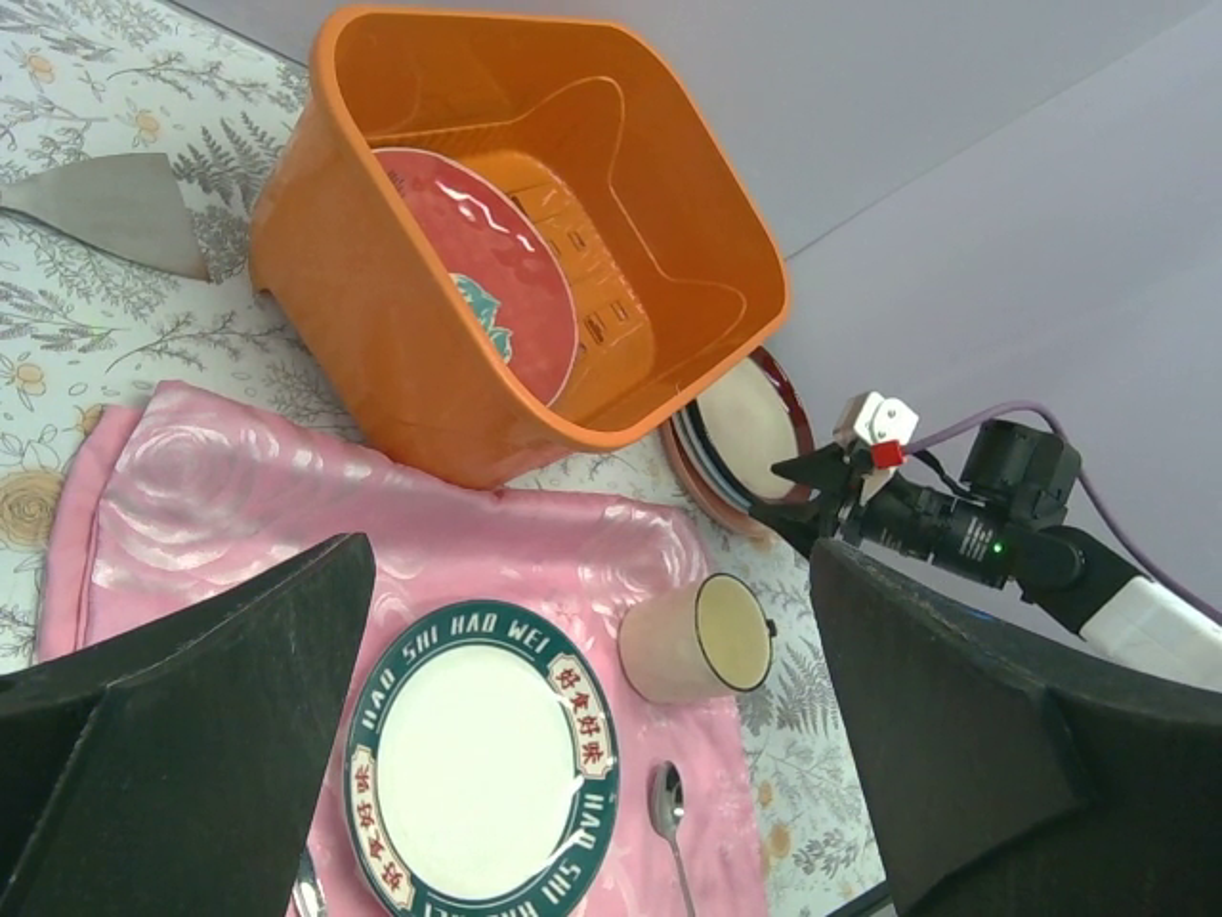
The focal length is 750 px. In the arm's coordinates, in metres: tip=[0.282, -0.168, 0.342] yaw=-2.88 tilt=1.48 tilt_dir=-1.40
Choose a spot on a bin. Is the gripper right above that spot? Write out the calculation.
Bin: at (384, 287)
Going straight down, the gripper lands at: (127, 762)
Offset right in the picture ≈ 0.019 m
Offset up in the picture ≈ 0.222 m
Picture right, in the arm's axes = (cos(yaw), sin(yaw)) = (cos(-2.88), sin(-2.88)) = (-0.966, -0.259)
Picture up, in the arm's axes = (-sin(yaw), cos(yaw)) = (0.259, -0.966)
Move = offset right × picture right + offset up × picture up = 0.019 × (-0.966, -0.259) + 0.222 × (0.259, -0.966) = (0.039, -0.219) m
New position = tip + move = (0.282, -0.168) + (0.039, -0.219) = (0.321, -0.387) m
Length of the move = √(0.039² + (-0.219)²) = 0.222 m
Lined up (within 0.02 m)? 0.222 ≥ 0.02, so no
